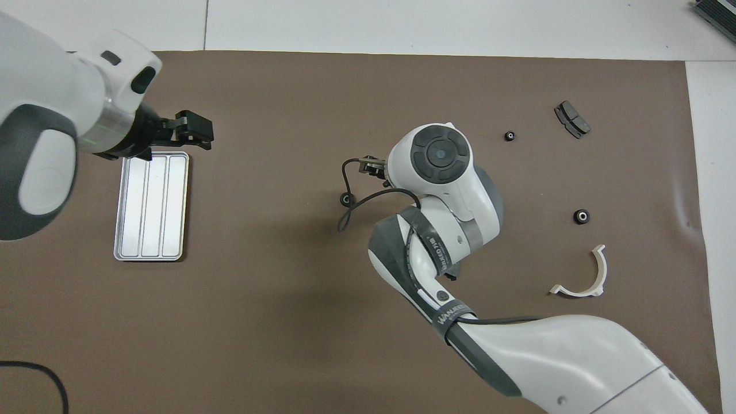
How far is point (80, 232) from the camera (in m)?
0.861
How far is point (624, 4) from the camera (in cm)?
96.6
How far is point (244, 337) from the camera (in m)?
0.845
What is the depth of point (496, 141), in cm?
90.0
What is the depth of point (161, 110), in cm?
90.5
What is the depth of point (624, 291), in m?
0.857
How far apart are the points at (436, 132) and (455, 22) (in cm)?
61.7
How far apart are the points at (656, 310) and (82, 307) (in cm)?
123.5
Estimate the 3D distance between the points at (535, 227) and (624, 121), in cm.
33.0
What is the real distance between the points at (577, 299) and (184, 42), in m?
1.071
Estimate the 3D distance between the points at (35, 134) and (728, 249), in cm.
121.7
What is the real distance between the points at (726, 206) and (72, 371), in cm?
146.6
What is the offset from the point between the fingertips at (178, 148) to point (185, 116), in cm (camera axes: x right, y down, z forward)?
5.8, -2.6, -10.2
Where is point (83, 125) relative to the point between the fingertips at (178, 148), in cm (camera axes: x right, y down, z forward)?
1.6, 1.1, -22.4
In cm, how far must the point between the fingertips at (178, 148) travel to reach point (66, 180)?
26.7
